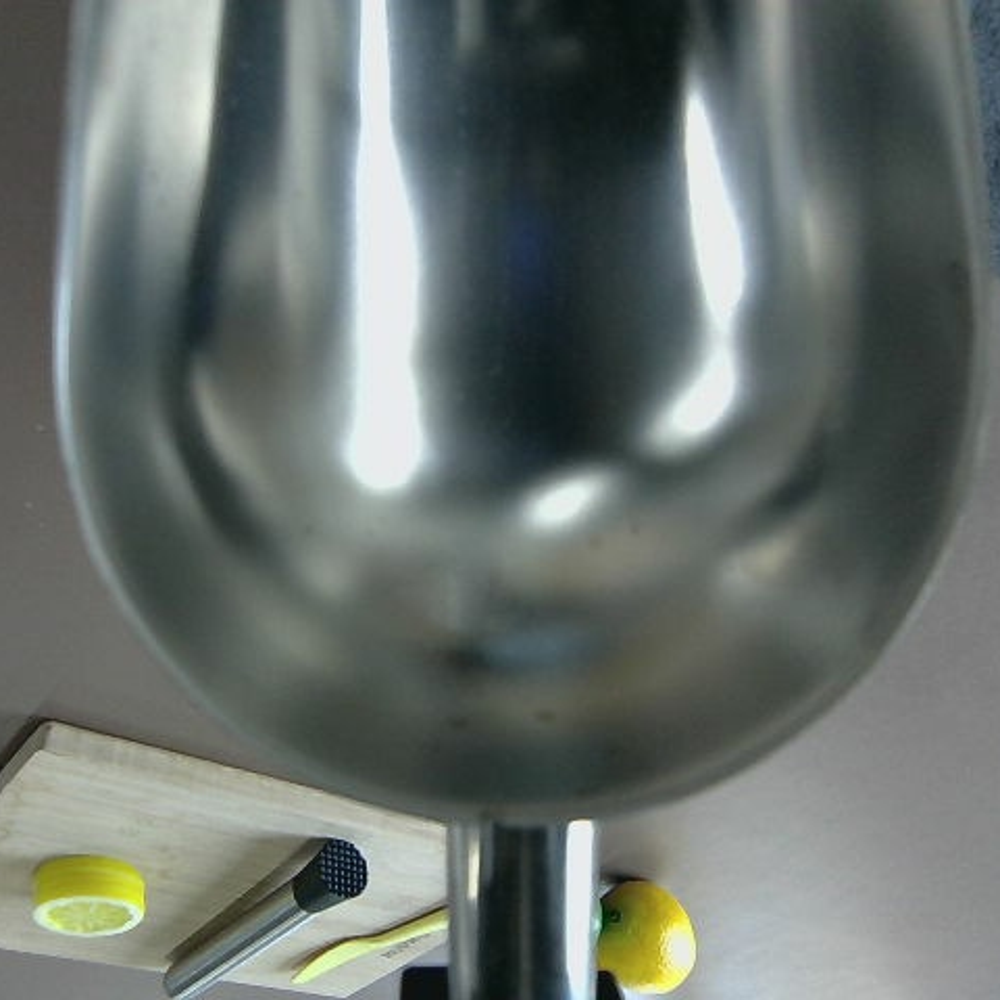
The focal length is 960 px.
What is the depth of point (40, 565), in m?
0.38
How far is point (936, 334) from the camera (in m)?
0.19
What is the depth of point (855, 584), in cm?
16.8
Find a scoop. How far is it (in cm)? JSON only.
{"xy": [517, 348], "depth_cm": 16.9}
